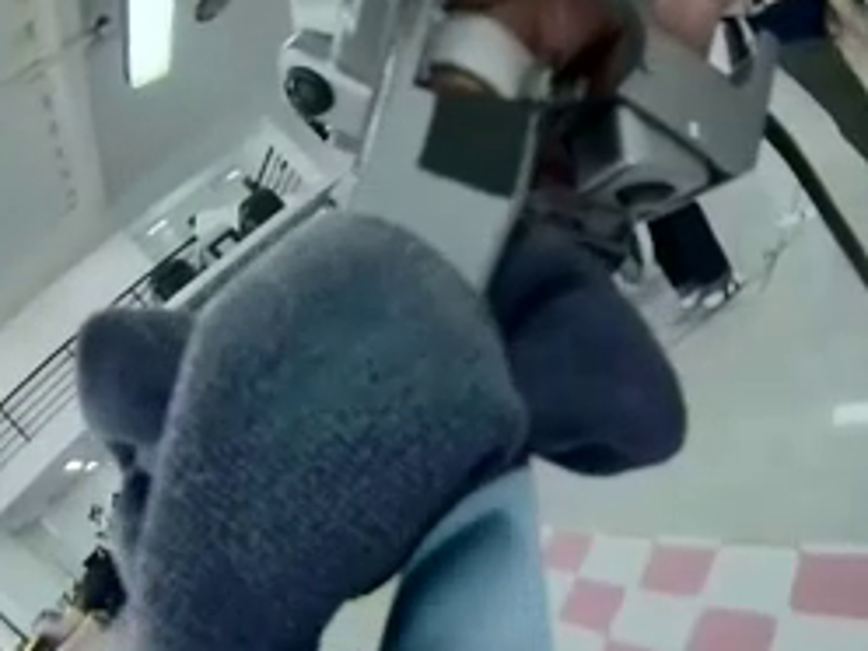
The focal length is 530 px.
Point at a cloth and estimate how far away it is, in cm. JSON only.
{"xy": [292, 425], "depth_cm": 7.3}
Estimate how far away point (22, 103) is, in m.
1.90
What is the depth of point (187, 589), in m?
0.07
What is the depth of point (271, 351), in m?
0.07
